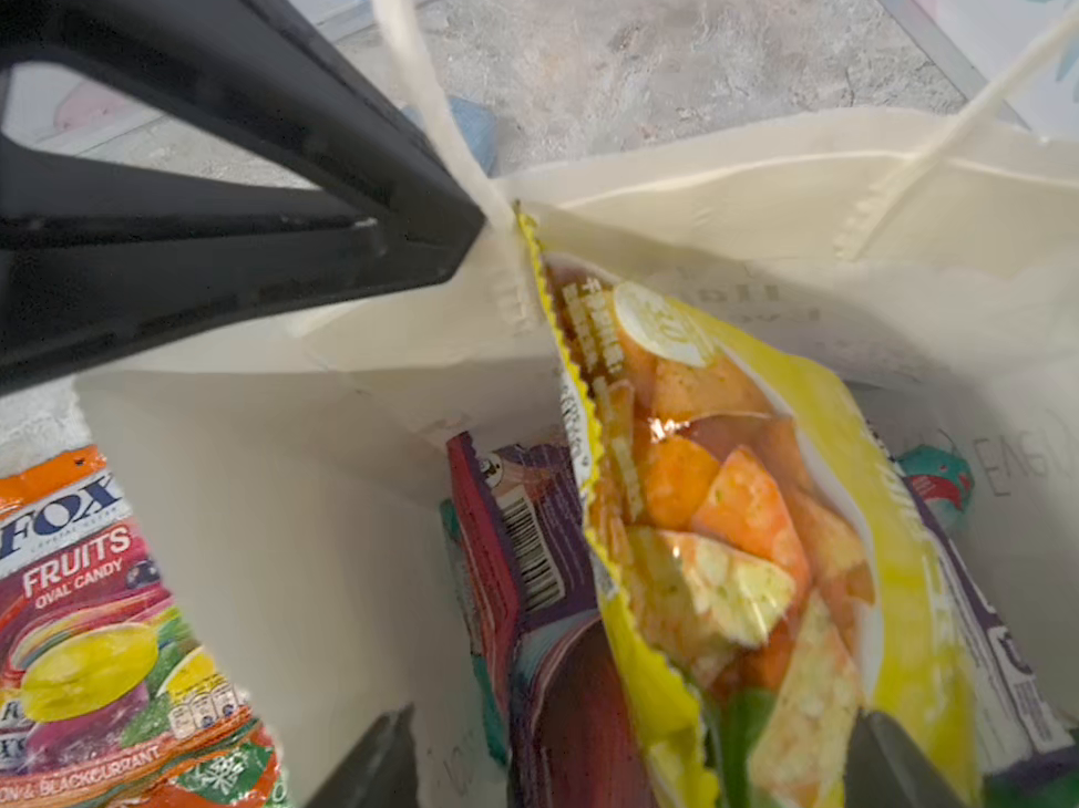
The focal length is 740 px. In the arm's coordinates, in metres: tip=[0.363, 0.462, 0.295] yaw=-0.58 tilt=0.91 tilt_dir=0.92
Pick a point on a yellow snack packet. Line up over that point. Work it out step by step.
Yellow snack packet: pixel (758, 538)
Where the gripper would land: (640, 748)
Offset right in the picture ≈ 0.018 m
Offset up in the picture ≈ 0.029 m
Picture right, in the arm's axes = (cos(yaw), sin(yaw)) = (cos(-0.58), sin(-0.58)) = (0.836, -0.548)
Picture up, in the arm's axes = (-sin(yaw), cos(yaw)) = (0.548, 0.836)
Move = offset right × picture right + offset up × picture up = 0.018 × (0.836, -0.548) + 0.029 × (0.548, 0.836) = (0.031, 0.014) m
Goal = tip + move = (0.363, 0.462) + (0.031, 0.014) = (0.394, 0.476) m
Length of the move = √(0.031² + 0.014²) = 0.034 m
Already lined up (within 0.02 m)? 0.034 ≥ 0.02, so no
